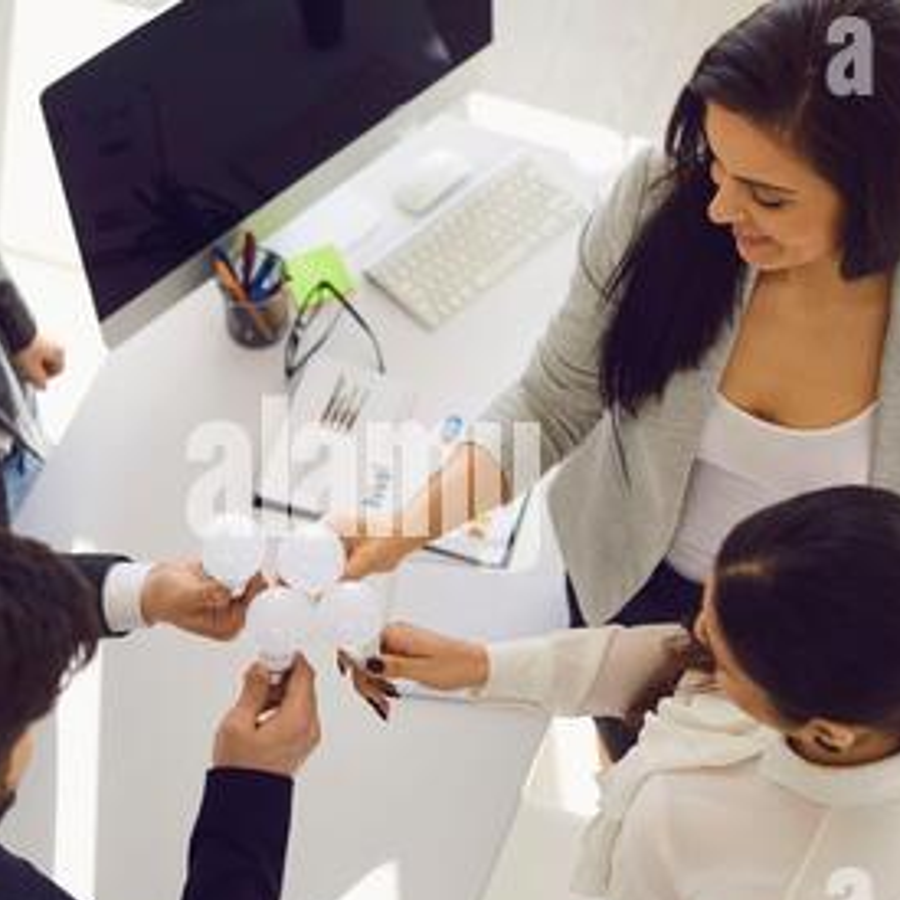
the white keyboard size along longest axis (metres) ... 0.2
camera-nearest of the pen holder and the woman with long dark hair near x=774, y=738 ... woman with long dark hair
camera range to the white keyboard (metres) ... 2.4
Euclidean distance the white keyboard near x=476, y=240 to the woman with long dark hair near x=774, y=738 (metres) ... 0.8
